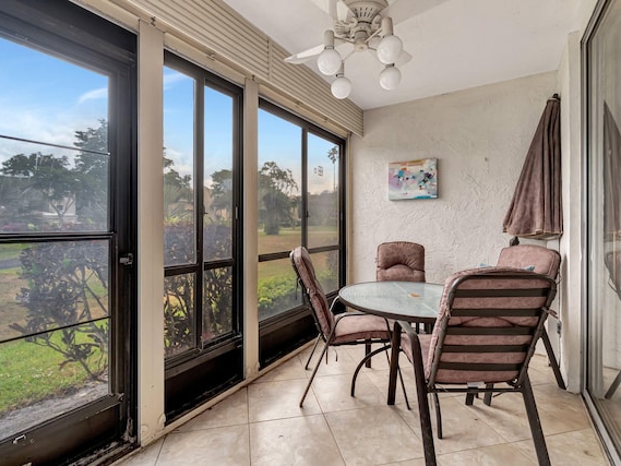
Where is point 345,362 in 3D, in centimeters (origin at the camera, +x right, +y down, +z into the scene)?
(31, 114, 277)

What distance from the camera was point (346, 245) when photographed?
3.95 metres

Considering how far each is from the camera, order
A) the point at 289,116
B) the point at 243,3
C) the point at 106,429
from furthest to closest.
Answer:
the point at 289,116, the point at 243,3, the point at 106,429

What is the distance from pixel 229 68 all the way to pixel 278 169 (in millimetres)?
989

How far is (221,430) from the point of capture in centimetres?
185

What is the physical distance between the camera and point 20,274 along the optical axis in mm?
1359

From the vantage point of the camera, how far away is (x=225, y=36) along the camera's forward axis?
79.8 inches

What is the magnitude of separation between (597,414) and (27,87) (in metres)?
3.46

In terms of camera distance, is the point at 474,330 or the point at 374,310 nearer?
the point at 474,330

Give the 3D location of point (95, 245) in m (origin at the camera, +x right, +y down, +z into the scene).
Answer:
(-1.10, 0.06, 1.61)

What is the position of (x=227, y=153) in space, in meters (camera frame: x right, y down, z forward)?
(-0.62, -0.59, 2.36)

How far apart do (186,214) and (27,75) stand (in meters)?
0.98

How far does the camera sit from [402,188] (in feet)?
11.8

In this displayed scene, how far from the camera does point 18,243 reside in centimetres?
135

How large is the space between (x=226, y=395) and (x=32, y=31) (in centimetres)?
227

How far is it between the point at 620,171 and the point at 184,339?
8.77 feet

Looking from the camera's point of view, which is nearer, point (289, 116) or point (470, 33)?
point (470, 33)

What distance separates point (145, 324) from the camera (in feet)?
5.65

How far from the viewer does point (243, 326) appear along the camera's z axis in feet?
7.88

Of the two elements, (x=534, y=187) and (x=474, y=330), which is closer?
(x=474, y=330)

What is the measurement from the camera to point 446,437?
179 cm

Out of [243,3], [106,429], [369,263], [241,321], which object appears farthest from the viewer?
[369,263]

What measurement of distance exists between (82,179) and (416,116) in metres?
3.23
